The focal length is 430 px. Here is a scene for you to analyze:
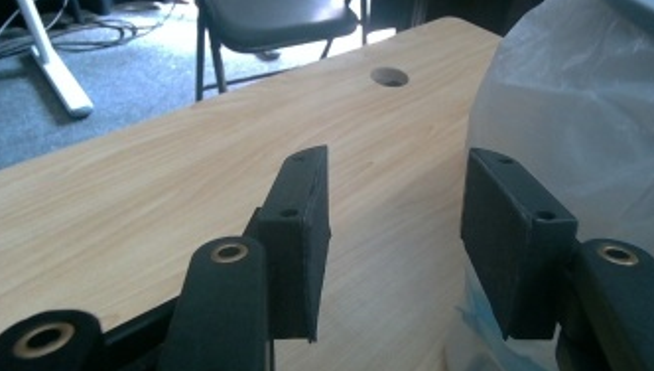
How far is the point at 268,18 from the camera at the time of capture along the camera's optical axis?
1033 mm

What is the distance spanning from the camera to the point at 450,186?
0.403m

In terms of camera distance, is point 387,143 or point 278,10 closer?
point 387,143

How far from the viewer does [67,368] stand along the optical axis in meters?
0.053

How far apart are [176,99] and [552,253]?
1.577m

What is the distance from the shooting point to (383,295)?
31.6 cm

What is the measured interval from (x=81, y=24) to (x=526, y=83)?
2123 mm

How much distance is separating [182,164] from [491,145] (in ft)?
1.062

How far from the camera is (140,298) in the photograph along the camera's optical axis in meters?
0.306

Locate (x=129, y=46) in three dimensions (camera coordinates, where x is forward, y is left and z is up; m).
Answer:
(1.762, 0.795, 0.562)

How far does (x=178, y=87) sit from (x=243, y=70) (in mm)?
248

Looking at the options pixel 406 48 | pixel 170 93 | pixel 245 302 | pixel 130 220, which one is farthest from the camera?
pixel 170 93

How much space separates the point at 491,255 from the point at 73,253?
0.331 meters

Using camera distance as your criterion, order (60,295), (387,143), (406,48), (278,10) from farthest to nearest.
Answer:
(278,10) > (406,48) > (387,143) > (60,295)

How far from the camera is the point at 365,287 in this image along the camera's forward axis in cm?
32.0

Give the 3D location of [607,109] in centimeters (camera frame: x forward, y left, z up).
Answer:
(10.3, -7.2, 1.9)

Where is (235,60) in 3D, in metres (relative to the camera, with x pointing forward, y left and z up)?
(1.576, 0.332, 0.458)

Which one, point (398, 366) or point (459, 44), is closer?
point (398, 366)

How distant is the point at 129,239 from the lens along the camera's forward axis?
0.342 meters

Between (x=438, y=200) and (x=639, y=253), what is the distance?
1.068 feet

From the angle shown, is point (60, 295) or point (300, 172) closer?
point (300, 172)

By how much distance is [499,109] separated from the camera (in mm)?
136

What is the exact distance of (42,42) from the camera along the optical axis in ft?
5.021
